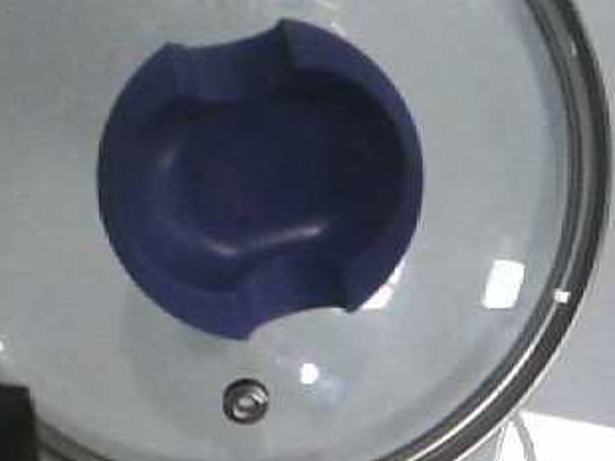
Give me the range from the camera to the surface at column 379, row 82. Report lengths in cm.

~18.8 cm

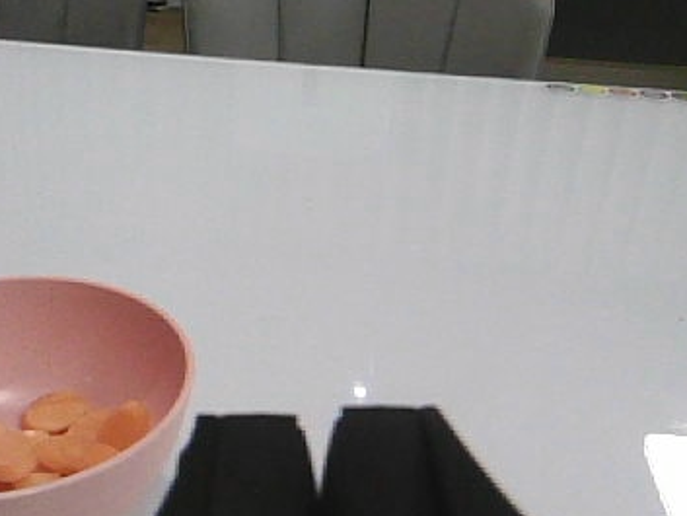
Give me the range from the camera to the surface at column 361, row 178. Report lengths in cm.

~66.5 cm

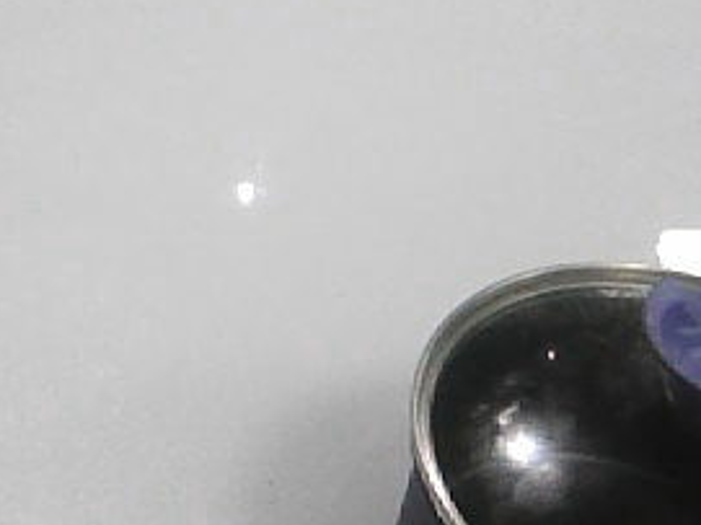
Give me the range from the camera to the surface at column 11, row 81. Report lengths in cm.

~64.9 cm

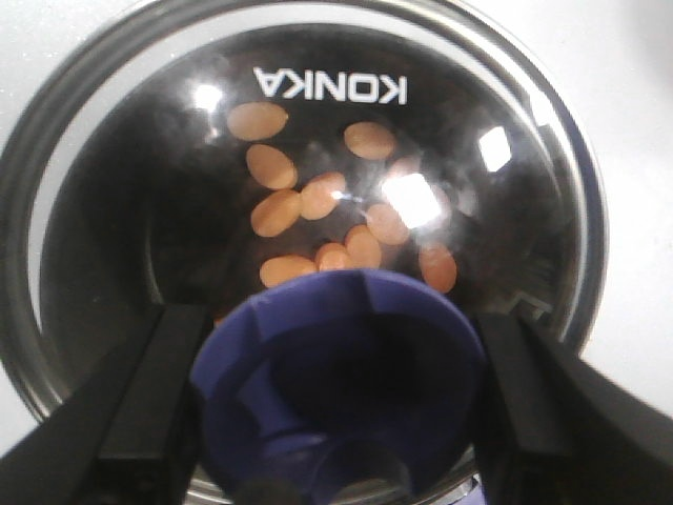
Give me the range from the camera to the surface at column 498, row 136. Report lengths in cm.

~20.1 cm

